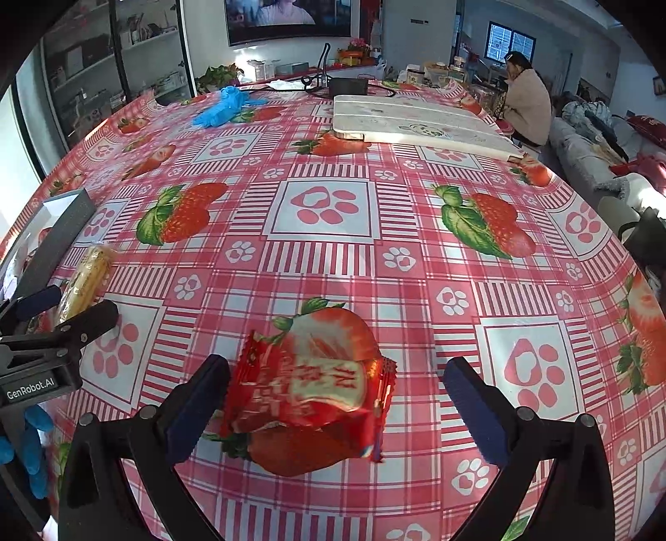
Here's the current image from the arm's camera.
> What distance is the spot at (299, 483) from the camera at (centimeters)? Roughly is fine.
around 8 cm
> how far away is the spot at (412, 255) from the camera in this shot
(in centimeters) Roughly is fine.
around 15 cm
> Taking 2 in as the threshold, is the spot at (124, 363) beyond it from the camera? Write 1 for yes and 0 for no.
1
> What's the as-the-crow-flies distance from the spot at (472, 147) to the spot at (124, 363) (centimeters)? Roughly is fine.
around 37 cm
